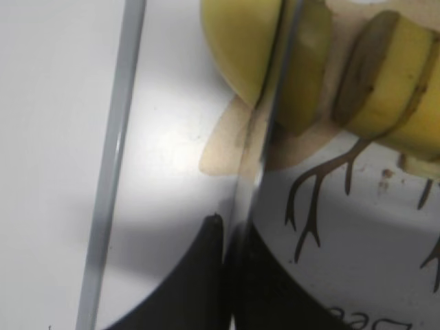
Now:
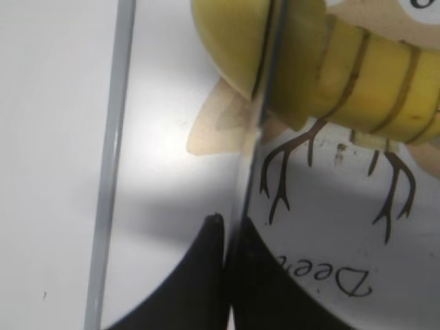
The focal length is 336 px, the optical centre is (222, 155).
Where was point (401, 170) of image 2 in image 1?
out of view
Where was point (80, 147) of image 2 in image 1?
[70, 163]
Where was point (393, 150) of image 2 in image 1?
out of view
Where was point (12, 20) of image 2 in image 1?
out of view
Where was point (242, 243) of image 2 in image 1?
on the gripper
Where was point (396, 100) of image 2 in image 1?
out of view
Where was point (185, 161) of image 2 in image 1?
[197, 183]
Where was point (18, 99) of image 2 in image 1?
out of view
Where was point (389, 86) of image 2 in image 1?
out of view
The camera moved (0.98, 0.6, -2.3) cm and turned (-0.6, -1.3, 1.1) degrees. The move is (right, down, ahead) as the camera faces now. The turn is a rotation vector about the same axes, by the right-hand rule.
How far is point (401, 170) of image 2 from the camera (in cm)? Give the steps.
Match in image 1: out of view, so can't triangulate
Depth ≈ 14.1 cm
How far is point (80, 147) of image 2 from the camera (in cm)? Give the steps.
Match in image 1: (70, 163)
Lens distortion: small
With the camera's turn undone = (70, 163) rotated by (0.6, 1.3, -1.1) degrees = (79, 162)
Disparity in y = 162 - 147 = 15 px
Pixels from centre = 162 - 155 = 7 px
Depth = (focal length × move down - pixels from centre × move ahead) / disparity = (336 × 0.6 - 7 × (-2.3)) / 15 = (201.6 - (-16.1)) / 15 = 217.7 / 15 = 14.5 cm
